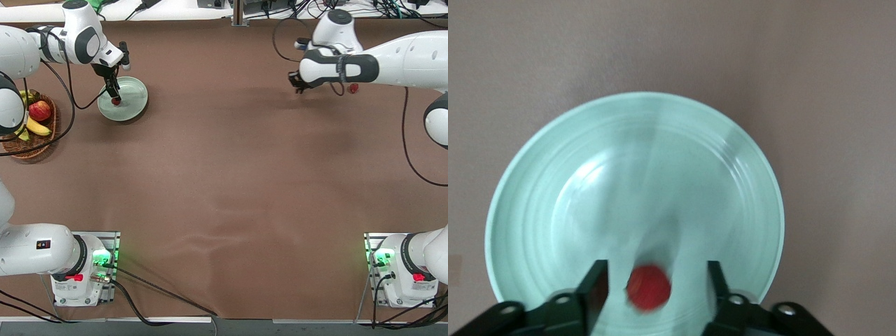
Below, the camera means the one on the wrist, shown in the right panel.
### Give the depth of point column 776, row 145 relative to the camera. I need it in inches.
about 8.5 inches

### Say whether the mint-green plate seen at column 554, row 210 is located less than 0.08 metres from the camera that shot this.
no

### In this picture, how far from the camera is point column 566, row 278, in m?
about 0.192 metres

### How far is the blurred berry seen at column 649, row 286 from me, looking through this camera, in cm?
about 19.0 centimetres

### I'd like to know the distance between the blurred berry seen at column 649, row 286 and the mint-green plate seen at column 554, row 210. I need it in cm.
about 8.5 centimetres

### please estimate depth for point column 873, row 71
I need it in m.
about 0.225 metres

